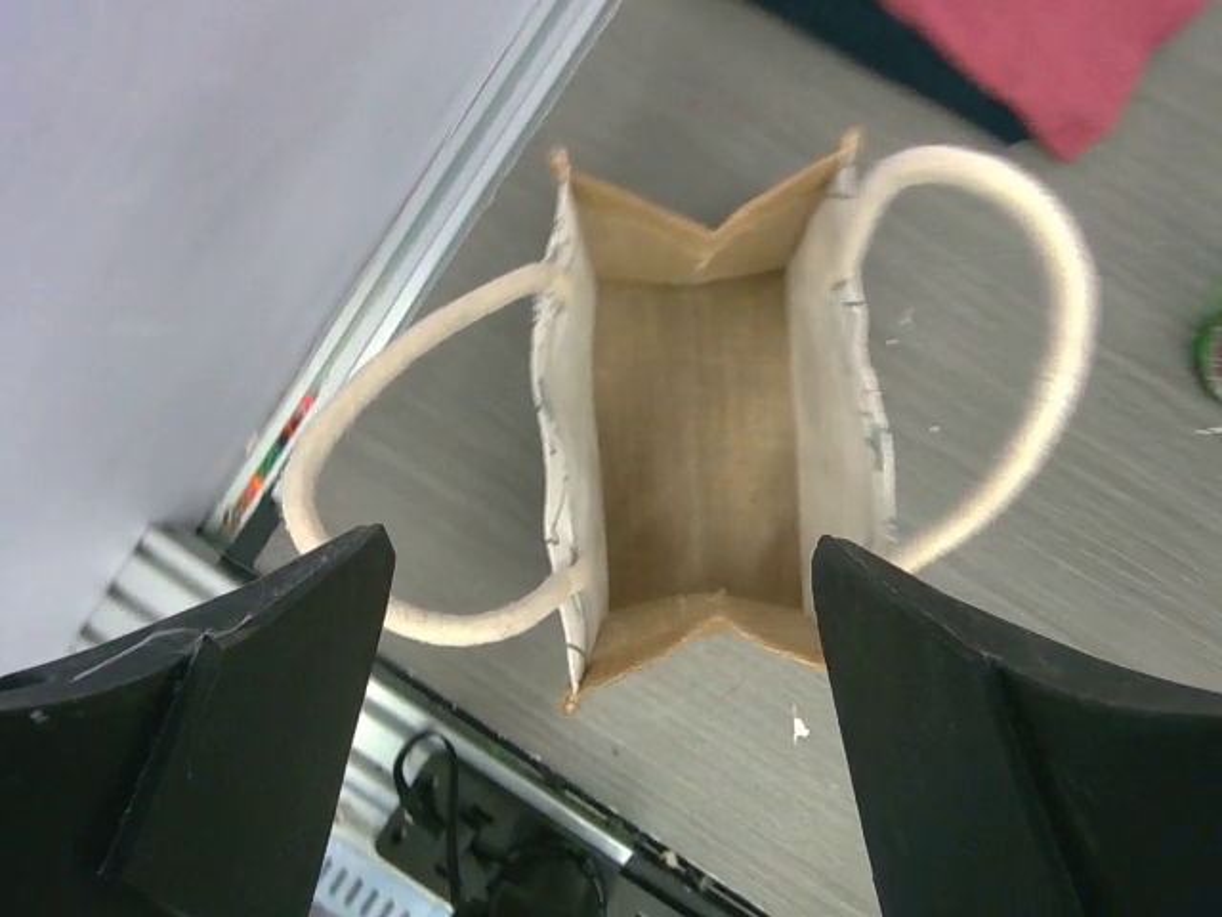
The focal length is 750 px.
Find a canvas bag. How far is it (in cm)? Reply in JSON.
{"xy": [715, 430], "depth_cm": 43.2}
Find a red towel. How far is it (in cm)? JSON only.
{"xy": [1062, 62], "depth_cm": 39.5}
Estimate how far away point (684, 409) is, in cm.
43.3
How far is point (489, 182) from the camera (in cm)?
44.9
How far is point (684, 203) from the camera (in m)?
0.440
